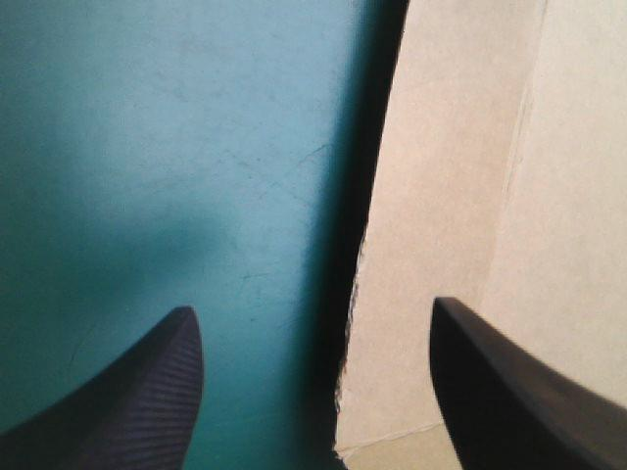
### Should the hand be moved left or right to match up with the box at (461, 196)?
Right.

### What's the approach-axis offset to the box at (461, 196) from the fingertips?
13.2 cm.

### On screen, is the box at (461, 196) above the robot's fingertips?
Yes.

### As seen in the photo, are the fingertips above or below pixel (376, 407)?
Above.

